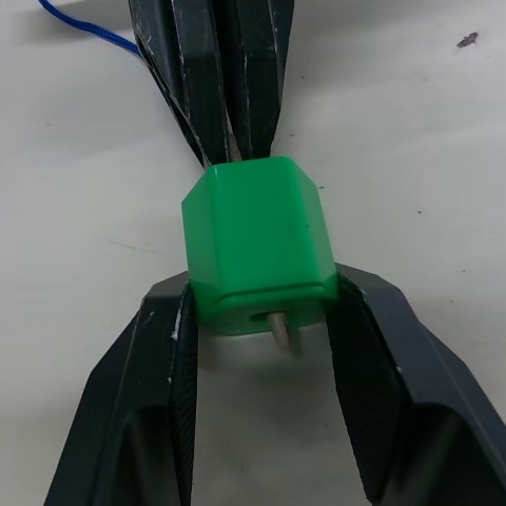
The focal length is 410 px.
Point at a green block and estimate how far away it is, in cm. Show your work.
Pixel: (260, 260)
Edge pixels: (247, 160), (268, 312)
Apparent span = √((268 - 247)² + (312 - 160)²) = 153 px
True span ≈ 3.1 cm
Distance = focal length × true span / apparent span = 410 × 3.1 / 153 = 8.3 cm
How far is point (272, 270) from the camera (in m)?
0.076
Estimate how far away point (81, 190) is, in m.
0.116
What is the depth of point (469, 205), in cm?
10.5
